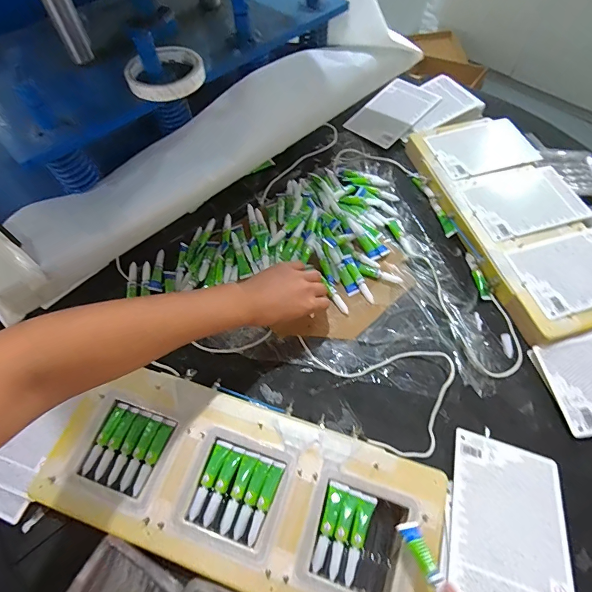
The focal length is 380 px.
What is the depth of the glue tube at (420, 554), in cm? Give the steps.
Endpoints: (402, 523), (439, 586)
Physical size ≈ 6.4 cm
Size in the image = √((439 - 402)² + (586 - 523)²) = 73 px
Depth = focal length × physical size / size in the image = 380 × 6.4 / 73 = 33.3 cm
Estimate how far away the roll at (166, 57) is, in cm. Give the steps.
Endpoints: (123, 74), (206, 74)
Physical size ≈ 9.9 cm
Size in the image = 206 - 123 = 83 px
Depth = focal length × physical size / size in the image = 380 × 9.9 / 83 = 45.3 cm
